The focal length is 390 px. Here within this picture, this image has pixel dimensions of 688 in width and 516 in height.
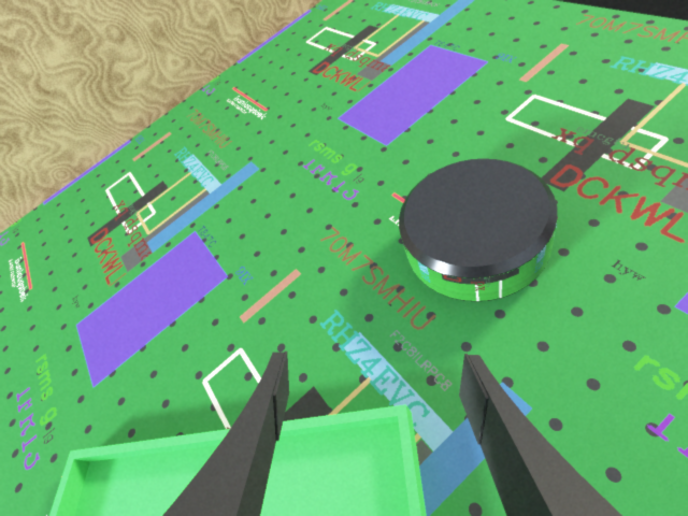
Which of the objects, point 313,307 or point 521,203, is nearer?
point 521,203

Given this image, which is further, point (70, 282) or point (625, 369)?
point (70, 282)

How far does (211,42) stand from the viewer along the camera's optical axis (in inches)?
19.10

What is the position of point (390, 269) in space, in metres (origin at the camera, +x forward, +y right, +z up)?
(0.256, 0.030, -0.007)

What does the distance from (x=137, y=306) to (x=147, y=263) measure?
4.2 centimetres

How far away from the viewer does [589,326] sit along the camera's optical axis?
0.20m

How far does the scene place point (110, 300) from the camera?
1.069 ft

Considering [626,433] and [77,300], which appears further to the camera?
[77,300]

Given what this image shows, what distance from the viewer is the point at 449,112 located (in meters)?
0.32

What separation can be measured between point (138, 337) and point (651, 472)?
0.31 meters

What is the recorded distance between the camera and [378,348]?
228 millimetres

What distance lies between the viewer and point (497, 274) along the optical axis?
197 millimetres

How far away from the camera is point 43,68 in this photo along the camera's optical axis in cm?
40.6

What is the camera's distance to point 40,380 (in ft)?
0.99

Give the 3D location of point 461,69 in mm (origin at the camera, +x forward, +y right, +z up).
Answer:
(348, 104, 167)

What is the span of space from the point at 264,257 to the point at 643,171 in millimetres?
254

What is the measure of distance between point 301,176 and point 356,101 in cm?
9.8
